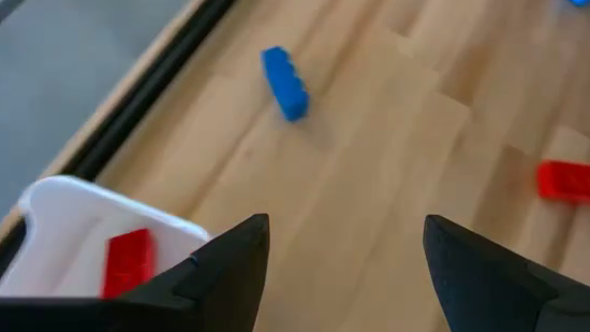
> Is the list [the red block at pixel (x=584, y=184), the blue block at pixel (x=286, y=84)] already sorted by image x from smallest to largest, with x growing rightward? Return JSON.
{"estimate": "no"}
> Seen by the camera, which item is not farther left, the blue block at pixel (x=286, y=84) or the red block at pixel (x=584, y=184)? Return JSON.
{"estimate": "the red block"}
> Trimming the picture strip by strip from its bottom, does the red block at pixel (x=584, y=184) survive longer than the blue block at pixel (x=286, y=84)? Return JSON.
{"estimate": "no"}
